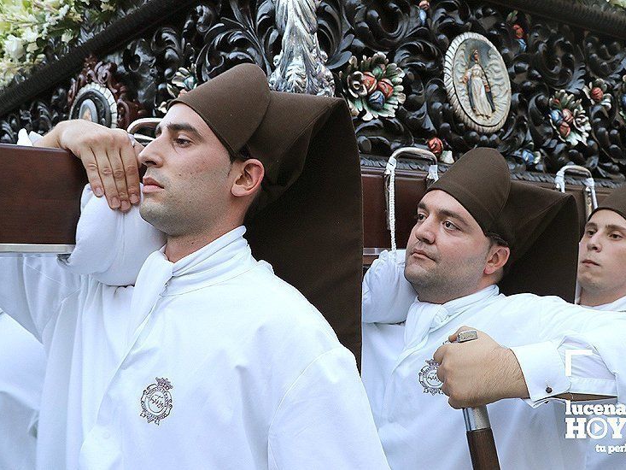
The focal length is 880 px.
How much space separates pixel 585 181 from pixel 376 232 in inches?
38.0

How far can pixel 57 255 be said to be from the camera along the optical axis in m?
1.49

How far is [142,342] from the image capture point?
5.02ft

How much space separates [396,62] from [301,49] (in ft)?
1.35

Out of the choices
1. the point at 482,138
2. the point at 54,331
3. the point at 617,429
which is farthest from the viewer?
the point at 482,138

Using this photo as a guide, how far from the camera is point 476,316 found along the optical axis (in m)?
2.31

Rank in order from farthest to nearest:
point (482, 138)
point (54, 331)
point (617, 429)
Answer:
point (482, 138) > point (617, 429) > point (54, 331)

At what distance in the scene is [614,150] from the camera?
300cm

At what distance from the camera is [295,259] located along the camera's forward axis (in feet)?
5.82

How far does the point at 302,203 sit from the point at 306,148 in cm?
14

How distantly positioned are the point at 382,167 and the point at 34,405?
104 cm

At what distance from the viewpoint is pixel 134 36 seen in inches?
93.0

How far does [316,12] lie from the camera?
2.10 metres

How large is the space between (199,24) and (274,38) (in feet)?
0.76

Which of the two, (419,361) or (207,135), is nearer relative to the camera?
(207,135)

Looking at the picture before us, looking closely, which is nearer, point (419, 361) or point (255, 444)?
point (255, 444)

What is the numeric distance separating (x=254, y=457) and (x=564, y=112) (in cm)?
178

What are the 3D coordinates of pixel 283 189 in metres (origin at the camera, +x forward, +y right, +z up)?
(1.73, -0.06, 0.09)

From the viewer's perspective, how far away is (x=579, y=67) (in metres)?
2.89

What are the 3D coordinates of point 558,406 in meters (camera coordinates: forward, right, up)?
(2.16, 0.60, -0.42)

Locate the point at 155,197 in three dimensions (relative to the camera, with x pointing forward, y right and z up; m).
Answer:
(1.53, -0.28, 0.07)

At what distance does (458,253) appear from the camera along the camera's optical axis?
229 centimetres
